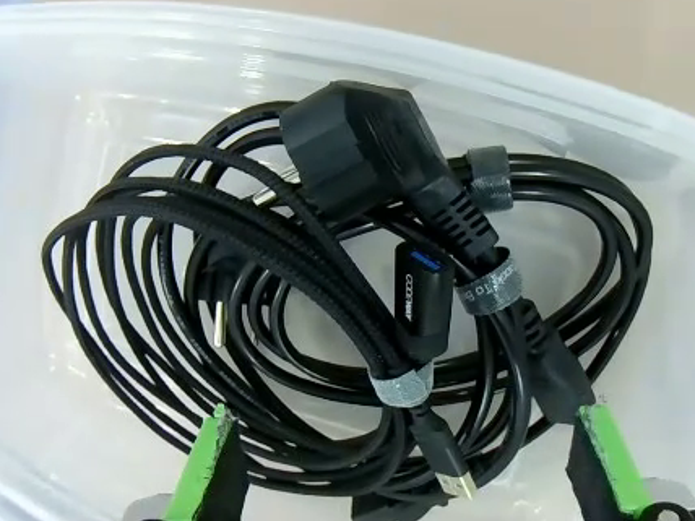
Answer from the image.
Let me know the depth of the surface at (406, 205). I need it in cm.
16.8 cm
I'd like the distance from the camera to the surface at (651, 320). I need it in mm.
236 mm
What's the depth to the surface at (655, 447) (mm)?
243 mm
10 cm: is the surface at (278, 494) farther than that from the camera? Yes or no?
yes
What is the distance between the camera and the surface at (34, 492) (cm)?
22.6 cm
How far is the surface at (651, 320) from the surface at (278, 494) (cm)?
19.1 cm
